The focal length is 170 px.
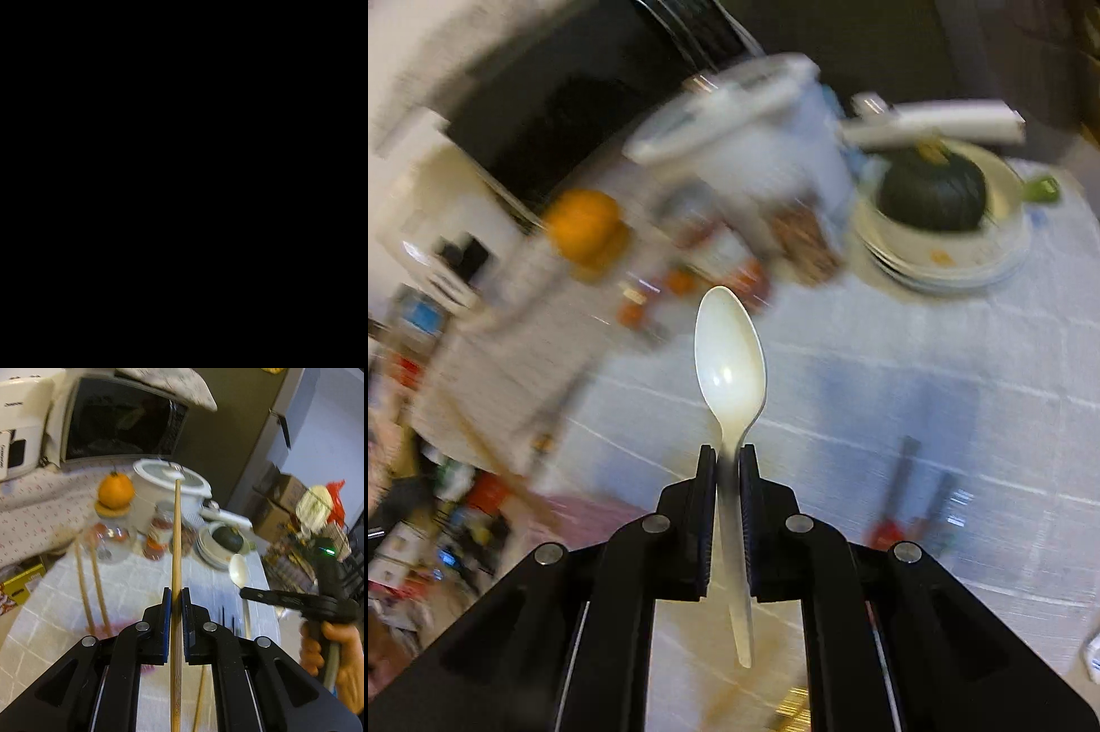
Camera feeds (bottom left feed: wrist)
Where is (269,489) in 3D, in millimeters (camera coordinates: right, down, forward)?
(803, -552, 1361)

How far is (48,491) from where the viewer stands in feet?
1.19

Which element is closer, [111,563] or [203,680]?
[203,680]

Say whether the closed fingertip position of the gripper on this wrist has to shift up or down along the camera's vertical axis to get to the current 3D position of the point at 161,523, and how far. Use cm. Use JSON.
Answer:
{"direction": "up", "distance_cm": 9.4}

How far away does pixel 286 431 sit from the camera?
59.6cm

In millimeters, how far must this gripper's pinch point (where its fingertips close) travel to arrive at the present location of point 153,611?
39

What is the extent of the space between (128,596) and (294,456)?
1578 millimetres

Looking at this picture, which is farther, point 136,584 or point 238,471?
point 238,471

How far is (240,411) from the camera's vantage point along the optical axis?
53.8cm

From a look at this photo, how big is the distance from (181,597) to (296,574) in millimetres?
654

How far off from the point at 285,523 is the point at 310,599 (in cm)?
57.2

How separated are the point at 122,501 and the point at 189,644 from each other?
31.4 centimetres

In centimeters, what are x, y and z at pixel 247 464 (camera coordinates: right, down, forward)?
(28.3, -36.7, 63.9)

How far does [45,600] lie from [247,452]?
83.9 centimetres

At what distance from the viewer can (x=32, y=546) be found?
15.31 inches

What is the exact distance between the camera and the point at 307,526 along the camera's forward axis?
0.52 metres

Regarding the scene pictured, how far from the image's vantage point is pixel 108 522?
0.34 m

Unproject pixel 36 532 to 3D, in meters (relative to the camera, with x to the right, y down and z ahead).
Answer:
(-0.449, -0.055, 0.392)

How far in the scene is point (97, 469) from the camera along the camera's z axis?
465 mm

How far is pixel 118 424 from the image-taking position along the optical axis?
0.37 metres

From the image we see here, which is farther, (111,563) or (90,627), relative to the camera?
(111,563)

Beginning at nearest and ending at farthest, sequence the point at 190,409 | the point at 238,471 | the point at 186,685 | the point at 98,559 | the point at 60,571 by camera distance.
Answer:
the point at 186,685 < the point at 60,571 < the point at 98,559 < the point at 190,409 < the point at 238,471

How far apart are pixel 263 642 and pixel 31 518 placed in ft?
1.93

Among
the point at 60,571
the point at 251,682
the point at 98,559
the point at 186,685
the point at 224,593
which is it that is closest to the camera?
the point at 251,682

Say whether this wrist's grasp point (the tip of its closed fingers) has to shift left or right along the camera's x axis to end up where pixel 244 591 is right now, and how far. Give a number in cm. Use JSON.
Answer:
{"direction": "right", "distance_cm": 9.9}

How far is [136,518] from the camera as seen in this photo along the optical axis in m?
0.47

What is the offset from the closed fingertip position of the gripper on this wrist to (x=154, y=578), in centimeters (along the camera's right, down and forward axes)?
(-6.1, 3.3, 27.1)
